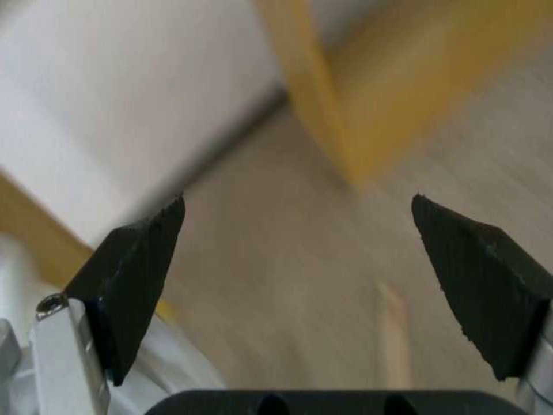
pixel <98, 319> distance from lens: 7.0 centimeters
